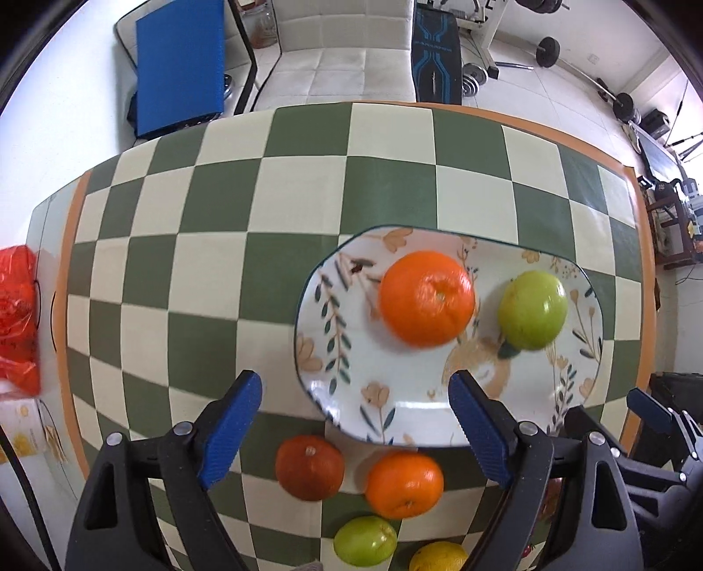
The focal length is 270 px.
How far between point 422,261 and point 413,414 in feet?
0.381

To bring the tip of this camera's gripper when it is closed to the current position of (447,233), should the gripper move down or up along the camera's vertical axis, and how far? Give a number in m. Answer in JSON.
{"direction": "up", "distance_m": 0.082}

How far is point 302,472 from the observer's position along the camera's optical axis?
0.508 ft

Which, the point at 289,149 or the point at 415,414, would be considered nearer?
the point at 415,414

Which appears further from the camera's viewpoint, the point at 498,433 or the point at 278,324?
the point at 278,324

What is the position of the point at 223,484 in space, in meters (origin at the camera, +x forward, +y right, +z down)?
(0.202, -0.132, 0.189)

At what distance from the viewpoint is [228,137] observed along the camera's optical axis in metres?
0.220

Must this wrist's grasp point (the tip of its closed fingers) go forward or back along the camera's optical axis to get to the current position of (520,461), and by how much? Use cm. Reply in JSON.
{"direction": "back", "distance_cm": 7.2}

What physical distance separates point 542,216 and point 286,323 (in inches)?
10.17

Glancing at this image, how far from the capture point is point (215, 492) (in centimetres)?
20.1

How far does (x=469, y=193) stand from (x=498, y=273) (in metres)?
0.076

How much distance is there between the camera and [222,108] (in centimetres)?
52.5

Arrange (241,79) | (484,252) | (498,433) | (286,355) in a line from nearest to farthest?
(498,433), (484,252), (286,355), (241,79)

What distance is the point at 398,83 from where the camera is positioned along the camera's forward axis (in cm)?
53.7

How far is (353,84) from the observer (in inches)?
21.35

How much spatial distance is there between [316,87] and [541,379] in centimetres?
76.7

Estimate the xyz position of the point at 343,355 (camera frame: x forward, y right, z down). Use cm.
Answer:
(19.7, -0.8, 4.2)

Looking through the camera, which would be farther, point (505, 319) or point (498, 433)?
point (505, 319)

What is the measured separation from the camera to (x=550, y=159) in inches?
8.28

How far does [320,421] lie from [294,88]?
0.755 m

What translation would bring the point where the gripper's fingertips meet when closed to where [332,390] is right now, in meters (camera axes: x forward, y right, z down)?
(0.056, -0.015, 0.032)

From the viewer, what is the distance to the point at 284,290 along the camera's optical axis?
0.691ft

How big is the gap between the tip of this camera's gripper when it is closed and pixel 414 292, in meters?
0.056

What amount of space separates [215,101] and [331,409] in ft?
2.482

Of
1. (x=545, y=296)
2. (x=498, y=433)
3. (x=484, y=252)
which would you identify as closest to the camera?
(x=498, y=433)

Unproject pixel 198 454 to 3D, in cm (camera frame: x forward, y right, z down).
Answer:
(6.1, -4.6, 4.7)

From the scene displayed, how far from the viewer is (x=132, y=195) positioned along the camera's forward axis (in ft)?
0.728
